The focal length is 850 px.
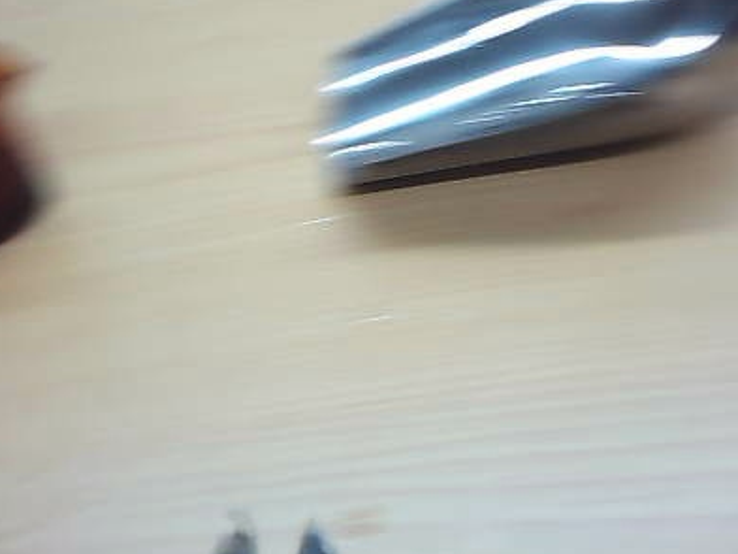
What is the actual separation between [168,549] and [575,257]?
0.486 feet

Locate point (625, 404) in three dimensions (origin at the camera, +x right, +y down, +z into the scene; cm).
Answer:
(6.8, 3.4, 23.3)

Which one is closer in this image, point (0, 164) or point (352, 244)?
point (352, 244)

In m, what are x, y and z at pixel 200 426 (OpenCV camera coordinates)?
(-0.049, 0.043, 0.253)

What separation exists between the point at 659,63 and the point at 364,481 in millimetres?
163

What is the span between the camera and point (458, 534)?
0.21 m

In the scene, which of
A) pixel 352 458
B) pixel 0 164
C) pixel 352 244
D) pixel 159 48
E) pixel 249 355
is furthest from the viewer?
pixel 159 48

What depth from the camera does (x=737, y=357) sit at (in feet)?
0.78

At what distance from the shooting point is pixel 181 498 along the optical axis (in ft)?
0.78

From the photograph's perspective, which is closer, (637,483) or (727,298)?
(637,483)

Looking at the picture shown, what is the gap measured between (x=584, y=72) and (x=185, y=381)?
16.9 centimetres

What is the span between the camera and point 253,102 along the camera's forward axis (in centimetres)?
38.2

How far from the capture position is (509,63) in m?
0.32

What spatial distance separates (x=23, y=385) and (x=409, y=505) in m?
0.14

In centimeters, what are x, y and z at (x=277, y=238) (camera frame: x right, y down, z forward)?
(-3.3, -1.4, 30.8)

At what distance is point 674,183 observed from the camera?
29.1 cm

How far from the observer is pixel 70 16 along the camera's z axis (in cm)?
49.1

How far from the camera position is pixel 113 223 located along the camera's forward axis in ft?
1.09

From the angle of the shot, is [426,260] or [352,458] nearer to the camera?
[352,458]

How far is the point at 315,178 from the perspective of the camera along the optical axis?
13.04 inches

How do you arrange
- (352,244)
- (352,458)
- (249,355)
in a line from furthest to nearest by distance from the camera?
(352,244) → (249,355) → (352,458)

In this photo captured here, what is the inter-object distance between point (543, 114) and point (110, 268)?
16.5 centimetres

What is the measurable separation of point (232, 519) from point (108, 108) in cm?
24.2
